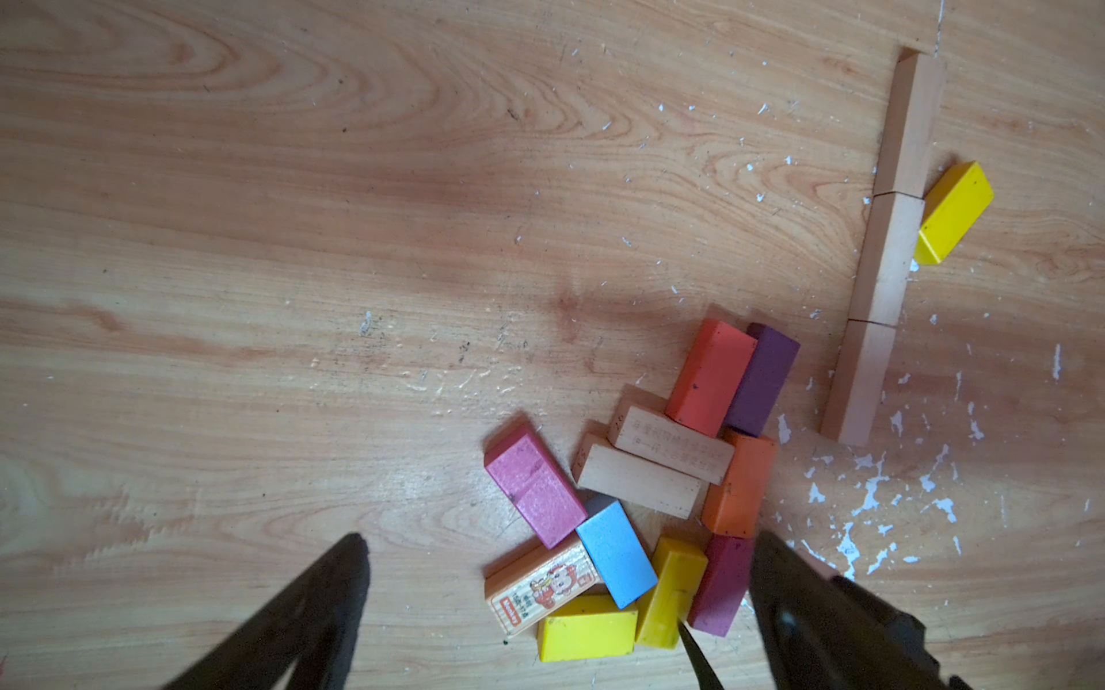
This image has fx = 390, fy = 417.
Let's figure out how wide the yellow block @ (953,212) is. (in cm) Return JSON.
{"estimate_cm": 3.5}
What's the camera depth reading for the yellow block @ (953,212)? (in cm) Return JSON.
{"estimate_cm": 25.0}
